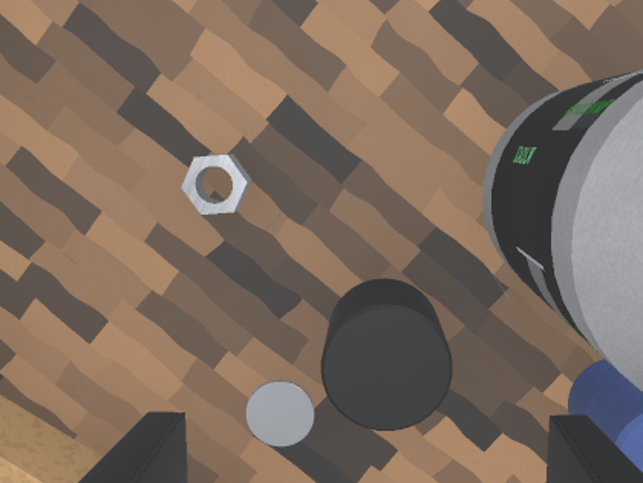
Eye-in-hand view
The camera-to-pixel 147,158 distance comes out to 201 millimetres.
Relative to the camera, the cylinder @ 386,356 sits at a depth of 171 millimetres.
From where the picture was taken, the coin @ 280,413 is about 208 millimetres away.
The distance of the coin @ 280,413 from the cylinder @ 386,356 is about 53 millimetres.
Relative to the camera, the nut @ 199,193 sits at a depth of 194 millimetres.
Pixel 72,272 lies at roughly 208 millimetres from the camera.
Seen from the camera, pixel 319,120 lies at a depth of 196 millimetres.
